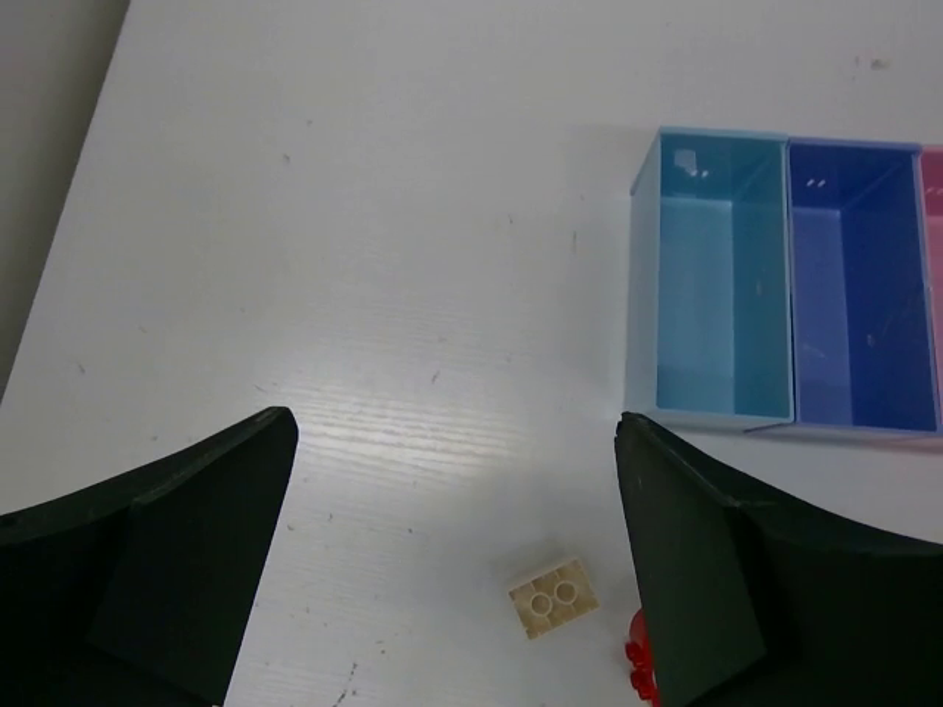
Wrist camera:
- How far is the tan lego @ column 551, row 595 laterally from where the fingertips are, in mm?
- 52 mm to the right, approximately.
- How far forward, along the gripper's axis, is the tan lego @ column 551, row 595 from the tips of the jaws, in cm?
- Roughly 2.5 cm ahead of the tips.
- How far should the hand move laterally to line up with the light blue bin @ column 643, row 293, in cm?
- From here, 10.9 cm to the right.
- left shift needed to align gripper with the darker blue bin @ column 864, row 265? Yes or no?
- No
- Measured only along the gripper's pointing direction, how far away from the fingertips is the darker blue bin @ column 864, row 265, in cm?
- Roughly 19.8 cm.
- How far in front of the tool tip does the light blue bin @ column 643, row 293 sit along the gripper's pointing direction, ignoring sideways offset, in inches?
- Roughly 6.8 in.
